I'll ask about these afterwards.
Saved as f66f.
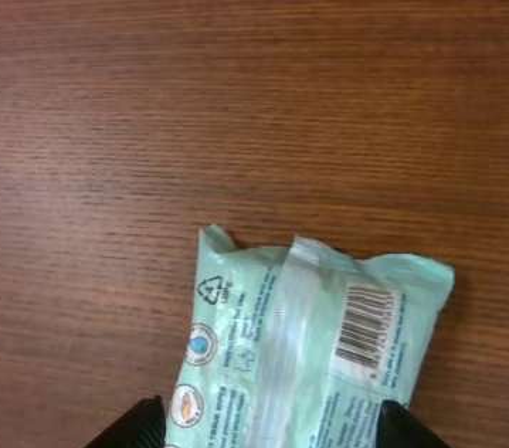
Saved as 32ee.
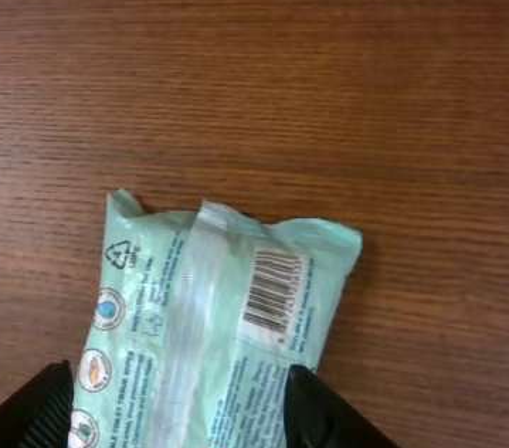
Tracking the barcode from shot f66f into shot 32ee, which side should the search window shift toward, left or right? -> left
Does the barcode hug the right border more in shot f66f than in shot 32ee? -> yes
